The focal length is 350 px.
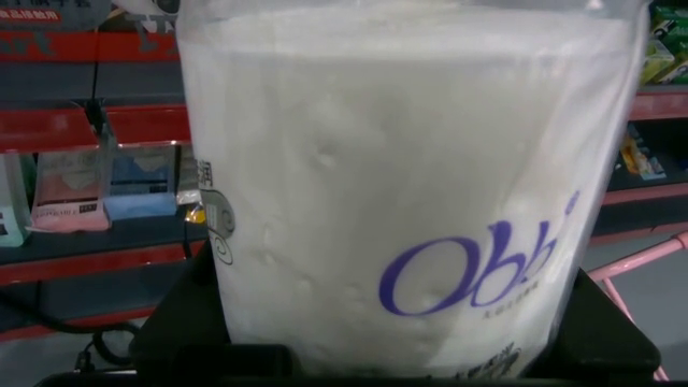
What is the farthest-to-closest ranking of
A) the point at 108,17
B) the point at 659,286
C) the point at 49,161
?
1. the point at 659,286
2. the point at 49,161
3. the point at 108,17

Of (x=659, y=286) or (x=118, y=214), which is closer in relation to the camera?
(x=118, y=214)

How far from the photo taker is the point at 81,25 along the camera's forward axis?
0.928ft

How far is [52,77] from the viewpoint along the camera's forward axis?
0.303 metres

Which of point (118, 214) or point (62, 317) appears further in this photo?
point (62, 317)

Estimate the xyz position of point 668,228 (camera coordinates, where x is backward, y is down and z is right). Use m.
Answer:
(-1.390, 0.132, 1.306)

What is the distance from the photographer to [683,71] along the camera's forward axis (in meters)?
0.461

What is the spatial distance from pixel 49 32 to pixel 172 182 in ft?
1.367

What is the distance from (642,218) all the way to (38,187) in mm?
1843

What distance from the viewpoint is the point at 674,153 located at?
100.7cm

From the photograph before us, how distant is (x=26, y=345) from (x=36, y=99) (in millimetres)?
1002

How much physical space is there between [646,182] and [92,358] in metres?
1.585

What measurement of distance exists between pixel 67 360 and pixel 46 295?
0.185 m

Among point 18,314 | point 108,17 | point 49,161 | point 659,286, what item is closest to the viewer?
point 108,17

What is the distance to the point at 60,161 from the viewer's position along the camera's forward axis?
657 millimetres

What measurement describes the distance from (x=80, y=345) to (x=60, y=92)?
0.961m

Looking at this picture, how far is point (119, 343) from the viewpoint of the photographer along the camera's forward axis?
3.202 ft

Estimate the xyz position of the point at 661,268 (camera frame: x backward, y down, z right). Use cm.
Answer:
(-145.1, 30.2, 133.6)

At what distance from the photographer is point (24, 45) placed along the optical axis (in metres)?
0.289

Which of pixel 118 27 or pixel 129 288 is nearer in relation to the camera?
pixel 118 27

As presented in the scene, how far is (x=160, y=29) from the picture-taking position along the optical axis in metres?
0.299

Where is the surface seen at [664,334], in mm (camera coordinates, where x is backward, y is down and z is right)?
(-1338, 531, 1241)

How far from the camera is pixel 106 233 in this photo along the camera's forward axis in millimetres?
653
